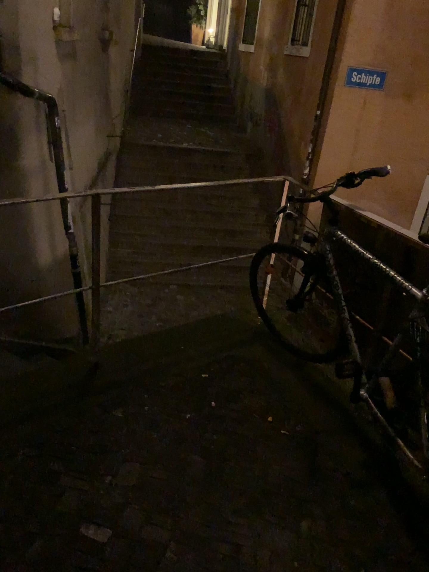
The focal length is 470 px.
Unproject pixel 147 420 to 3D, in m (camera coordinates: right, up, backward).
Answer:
(-0.29, -0.62, -2.08)

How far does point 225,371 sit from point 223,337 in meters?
0.31

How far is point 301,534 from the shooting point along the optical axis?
1.65 m

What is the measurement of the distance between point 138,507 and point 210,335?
1212 millimetres

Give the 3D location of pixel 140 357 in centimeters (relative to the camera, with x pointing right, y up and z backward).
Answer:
(-38, -41, -250)

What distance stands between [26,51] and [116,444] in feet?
8.74

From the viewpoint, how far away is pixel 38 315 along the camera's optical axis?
4.12 metres

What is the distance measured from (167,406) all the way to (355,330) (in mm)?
961

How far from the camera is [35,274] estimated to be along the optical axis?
3.77m

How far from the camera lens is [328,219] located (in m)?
2.33

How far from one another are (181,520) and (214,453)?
1.11ft

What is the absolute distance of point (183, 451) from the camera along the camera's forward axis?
1.93 metres

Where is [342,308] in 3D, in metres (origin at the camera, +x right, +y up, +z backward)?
(0.62, -0.14, -2.28)

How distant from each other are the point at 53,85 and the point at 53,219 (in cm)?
108

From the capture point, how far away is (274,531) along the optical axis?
64.9 inches

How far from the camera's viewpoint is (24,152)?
3.36 meters

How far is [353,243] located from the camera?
221 cm

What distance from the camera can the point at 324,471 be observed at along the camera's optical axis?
1915mm
